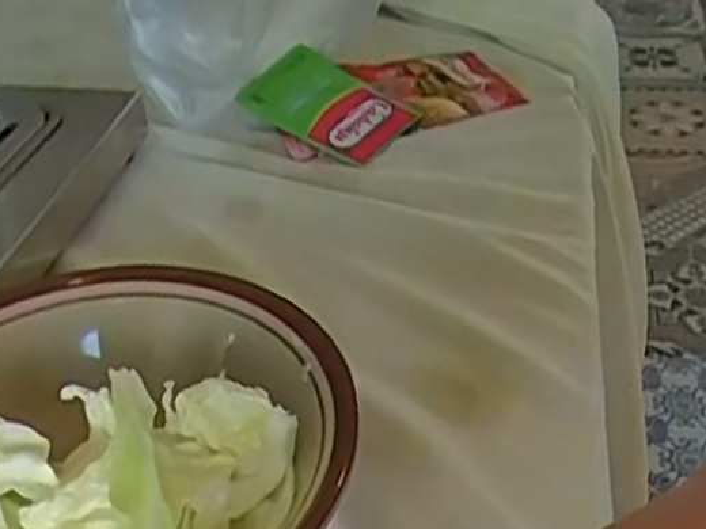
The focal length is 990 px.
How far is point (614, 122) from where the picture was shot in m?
0.67

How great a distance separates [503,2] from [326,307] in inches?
11.66

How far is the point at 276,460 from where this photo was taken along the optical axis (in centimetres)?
33.3

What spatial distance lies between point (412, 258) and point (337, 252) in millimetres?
39

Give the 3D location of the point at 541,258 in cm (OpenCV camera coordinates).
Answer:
(9.0, -0.3, 47.0)

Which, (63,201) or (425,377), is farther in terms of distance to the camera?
(63,201)

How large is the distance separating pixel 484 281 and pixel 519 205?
6.8cm

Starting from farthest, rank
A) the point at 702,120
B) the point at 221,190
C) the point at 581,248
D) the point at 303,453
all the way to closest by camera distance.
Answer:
the point at 702,120 > the point at 221,190 > the point at 581,248 > the point at 303,453

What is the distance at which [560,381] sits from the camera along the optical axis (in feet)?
1.33

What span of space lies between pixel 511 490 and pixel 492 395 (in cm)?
5.2

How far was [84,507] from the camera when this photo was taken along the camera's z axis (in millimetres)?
297

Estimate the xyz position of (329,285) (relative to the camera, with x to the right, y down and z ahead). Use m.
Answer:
(-0.011, 0.010, 0.467)

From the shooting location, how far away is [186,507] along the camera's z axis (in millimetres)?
314

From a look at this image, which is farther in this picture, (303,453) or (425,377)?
(425,377)

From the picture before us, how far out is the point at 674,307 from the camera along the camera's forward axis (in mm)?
1548

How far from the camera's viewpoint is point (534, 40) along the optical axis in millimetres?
645

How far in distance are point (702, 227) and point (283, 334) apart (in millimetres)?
1523

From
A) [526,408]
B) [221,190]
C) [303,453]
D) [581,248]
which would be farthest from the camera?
[221,190]

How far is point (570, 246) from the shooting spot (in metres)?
0.48

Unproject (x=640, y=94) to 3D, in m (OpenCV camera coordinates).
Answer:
(0.610, -0.362, 2.084)

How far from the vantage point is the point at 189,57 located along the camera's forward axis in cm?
55.2

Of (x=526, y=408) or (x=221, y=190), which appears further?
(x=221, y=190)

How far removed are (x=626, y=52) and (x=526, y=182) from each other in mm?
2106
